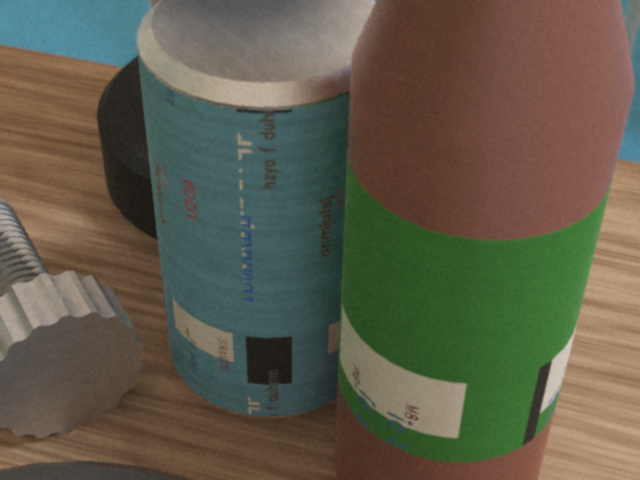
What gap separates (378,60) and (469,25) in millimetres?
23

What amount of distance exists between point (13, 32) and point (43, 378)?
2.090 metres

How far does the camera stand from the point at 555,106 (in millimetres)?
210

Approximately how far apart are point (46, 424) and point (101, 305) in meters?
0.041

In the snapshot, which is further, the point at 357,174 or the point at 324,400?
the point at 324,400

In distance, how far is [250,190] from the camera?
27.3 cm

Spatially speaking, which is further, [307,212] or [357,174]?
[307,212]

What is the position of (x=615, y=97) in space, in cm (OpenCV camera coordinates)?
(5.9, -2.8, 21.8)

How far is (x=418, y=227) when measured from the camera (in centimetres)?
23.0

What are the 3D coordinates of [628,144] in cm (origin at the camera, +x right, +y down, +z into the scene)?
(56.8, -17.6, 201.8)

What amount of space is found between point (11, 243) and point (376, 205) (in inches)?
6.08

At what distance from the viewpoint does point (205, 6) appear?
0.282 metres

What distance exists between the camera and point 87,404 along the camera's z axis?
1.077 feet

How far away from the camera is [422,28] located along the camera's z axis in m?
0.210

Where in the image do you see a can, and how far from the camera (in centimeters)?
[251, 192], 27.4 centimeters

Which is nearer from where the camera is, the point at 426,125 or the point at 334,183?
the point at 426,125

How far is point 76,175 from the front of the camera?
425mm

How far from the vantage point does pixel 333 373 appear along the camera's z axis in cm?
32.8
